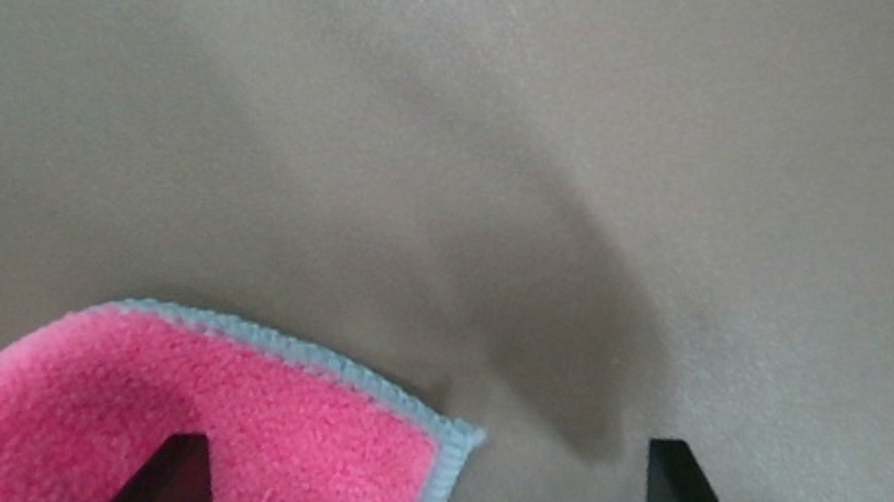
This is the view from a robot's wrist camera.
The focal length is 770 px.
required lateral move for the towel at (335,469): left
